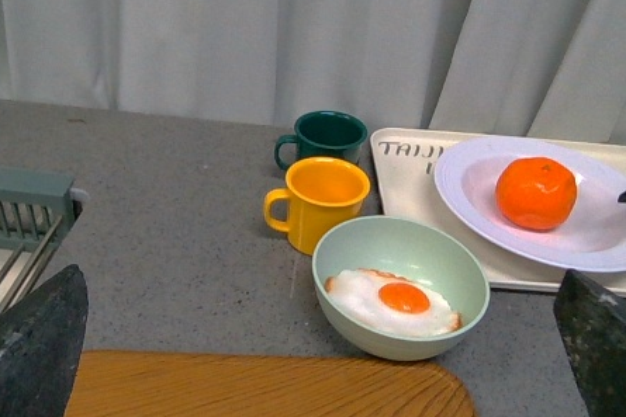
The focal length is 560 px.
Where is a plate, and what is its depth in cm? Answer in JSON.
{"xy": [608, 235], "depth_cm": 56.9}
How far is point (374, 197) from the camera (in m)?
0.608
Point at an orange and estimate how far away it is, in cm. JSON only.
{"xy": [536, 193], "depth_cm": 53.5}
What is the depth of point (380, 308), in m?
0.435
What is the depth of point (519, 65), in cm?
66.2
